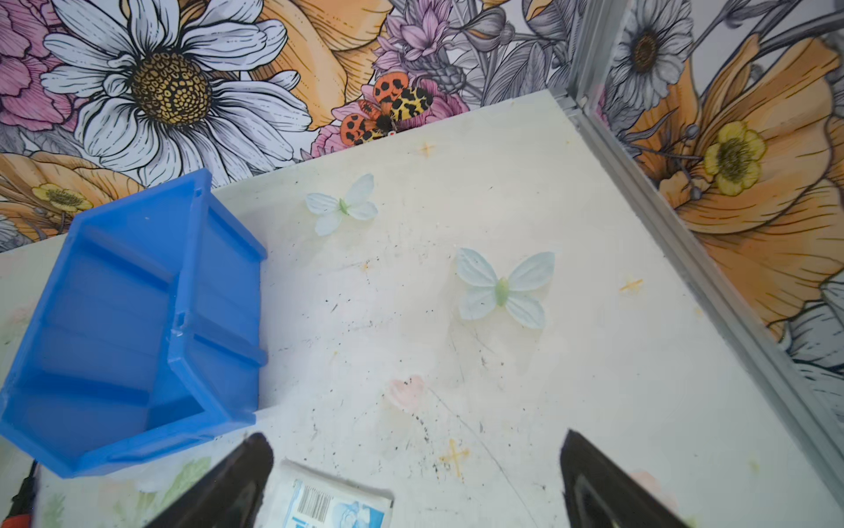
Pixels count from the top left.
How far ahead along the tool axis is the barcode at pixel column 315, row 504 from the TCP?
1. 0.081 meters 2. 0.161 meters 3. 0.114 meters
1
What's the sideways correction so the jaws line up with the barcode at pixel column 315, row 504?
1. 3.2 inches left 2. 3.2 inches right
1
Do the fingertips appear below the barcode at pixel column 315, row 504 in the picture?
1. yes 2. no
2
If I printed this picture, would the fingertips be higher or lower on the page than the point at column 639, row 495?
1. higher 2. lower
1
